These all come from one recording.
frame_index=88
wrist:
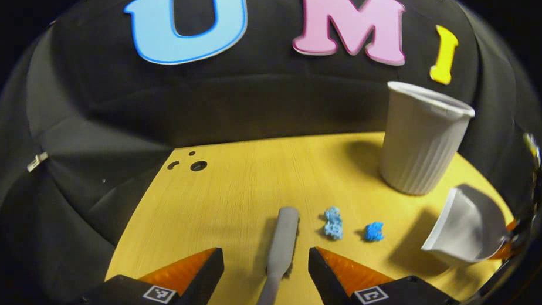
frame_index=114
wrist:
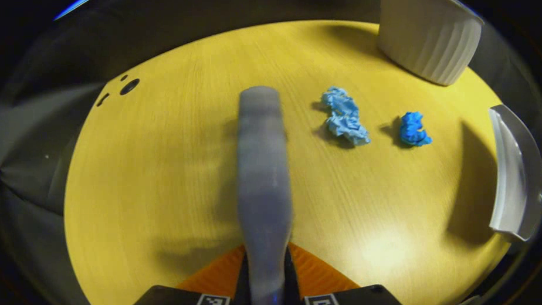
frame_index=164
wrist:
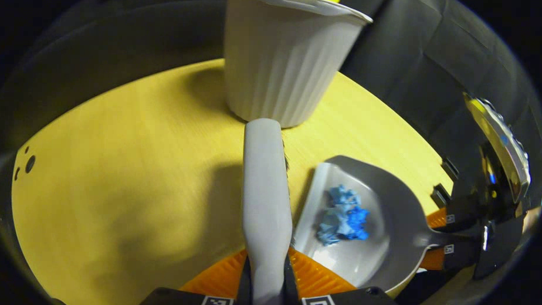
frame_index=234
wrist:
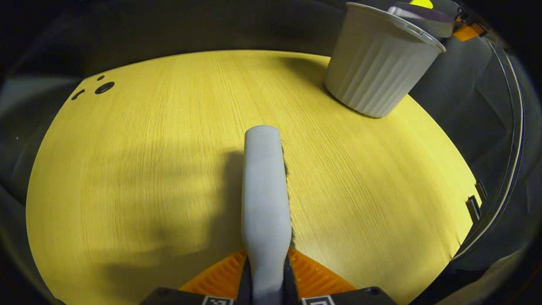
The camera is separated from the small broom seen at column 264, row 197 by 13 cm.
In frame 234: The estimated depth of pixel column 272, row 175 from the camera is 14 cm.
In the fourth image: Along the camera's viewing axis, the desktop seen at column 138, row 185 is 18 cm out.
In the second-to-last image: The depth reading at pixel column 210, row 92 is 36 cm.
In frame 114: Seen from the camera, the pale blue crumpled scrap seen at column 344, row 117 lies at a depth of 18 cm.
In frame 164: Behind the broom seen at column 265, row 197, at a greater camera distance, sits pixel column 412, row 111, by 42 cm.
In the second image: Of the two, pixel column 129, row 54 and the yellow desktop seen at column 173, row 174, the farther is pixel column 129, row 54.
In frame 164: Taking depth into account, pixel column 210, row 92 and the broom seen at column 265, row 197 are 32 cm apart.
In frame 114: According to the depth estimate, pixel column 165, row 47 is 30 cm from the camera.
